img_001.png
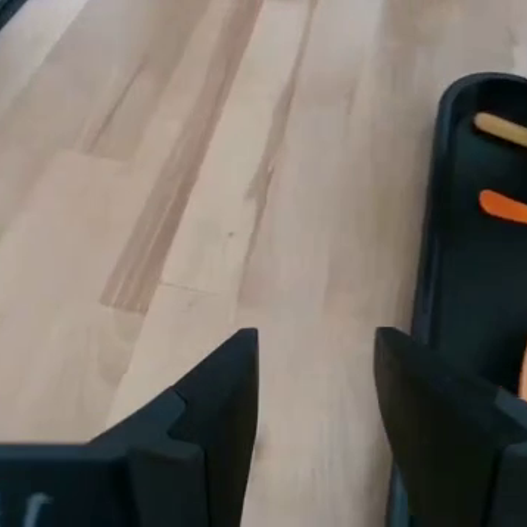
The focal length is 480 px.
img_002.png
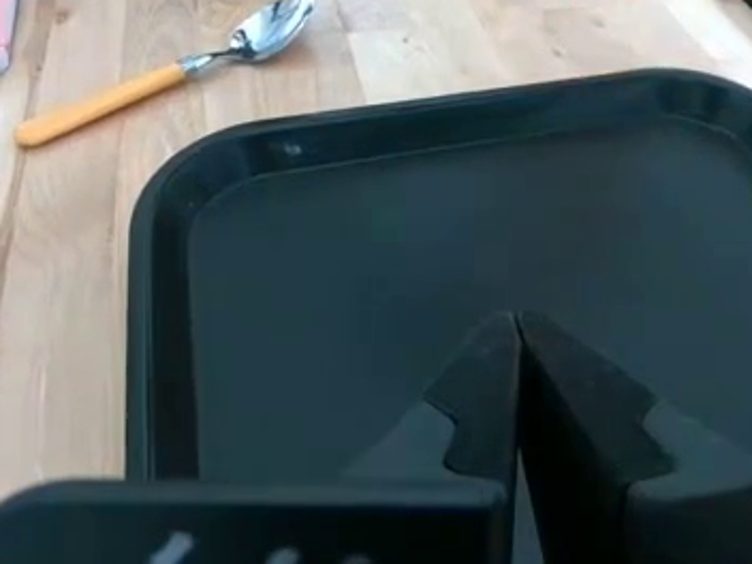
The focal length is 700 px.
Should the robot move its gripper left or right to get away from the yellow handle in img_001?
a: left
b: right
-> a
